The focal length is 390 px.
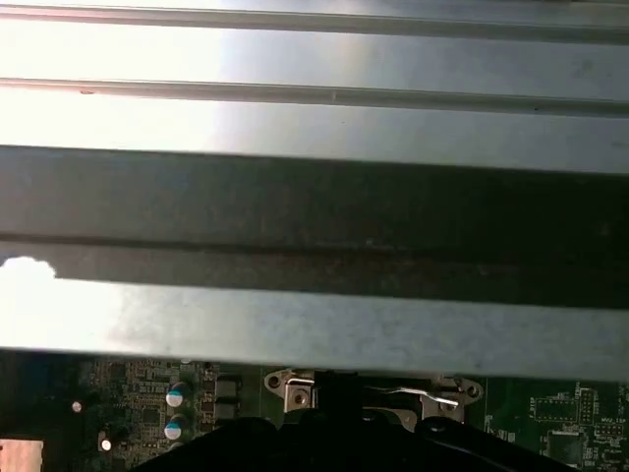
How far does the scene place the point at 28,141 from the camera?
20.3 centimetres

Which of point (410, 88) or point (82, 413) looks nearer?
point (82, 413)

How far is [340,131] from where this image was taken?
0.210m

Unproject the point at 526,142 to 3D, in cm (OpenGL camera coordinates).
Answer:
(11.5, 5.4, -20.9)

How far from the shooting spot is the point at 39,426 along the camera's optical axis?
166 millimetres

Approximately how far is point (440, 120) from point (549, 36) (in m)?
0.074

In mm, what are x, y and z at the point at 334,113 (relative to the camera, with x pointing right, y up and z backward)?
(11, 69, -210)

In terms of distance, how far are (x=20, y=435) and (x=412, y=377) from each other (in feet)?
0.557

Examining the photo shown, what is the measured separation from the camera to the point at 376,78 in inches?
8.20

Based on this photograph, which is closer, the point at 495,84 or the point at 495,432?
the point at 495,432

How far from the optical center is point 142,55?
0.664 ft

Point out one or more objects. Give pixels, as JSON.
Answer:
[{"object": "case wall", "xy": [314, 206]}]

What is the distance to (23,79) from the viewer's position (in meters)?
0.204

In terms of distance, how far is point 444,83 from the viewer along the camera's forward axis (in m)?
0.209

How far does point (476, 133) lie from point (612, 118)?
74 mm

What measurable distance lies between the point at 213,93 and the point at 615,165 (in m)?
0.219

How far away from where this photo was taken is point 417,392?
0.588 feet

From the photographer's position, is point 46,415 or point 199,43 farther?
point 199,43
